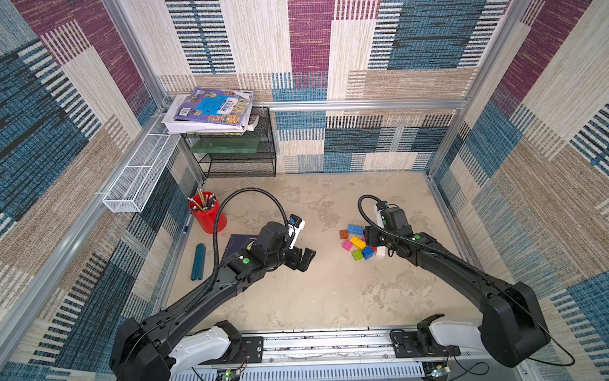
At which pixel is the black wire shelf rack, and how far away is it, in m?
(252, 152), 0.962 m
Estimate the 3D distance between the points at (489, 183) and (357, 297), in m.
0.636
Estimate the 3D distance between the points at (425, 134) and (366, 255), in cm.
62.8
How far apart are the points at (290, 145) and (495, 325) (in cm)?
95.5
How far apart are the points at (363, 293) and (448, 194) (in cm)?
65.4
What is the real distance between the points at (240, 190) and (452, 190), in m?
0.976
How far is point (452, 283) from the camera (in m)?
0.602
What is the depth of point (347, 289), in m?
0.869
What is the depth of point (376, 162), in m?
1.233
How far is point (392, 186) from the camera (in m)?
1.205
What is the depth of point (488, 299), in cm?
44.0
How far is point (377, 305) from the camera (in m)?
0.834
